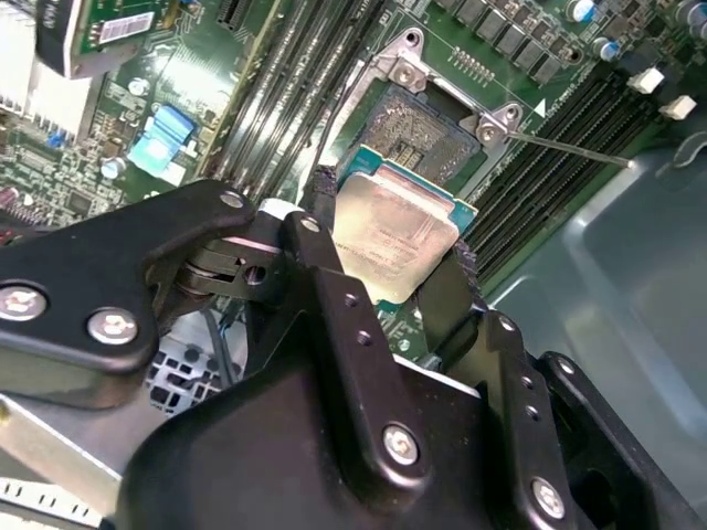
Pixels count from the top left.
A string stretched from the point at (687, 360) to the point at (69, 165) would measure 28.0 cm.
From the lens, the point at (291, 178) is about 21.8 cm away.
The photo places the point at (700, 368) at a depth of 14.1 cm.
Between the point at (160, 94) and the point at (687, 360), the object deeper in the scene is the point at (160, 94).
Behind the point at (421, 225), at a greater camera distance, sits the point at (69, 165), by 7.5 cm.
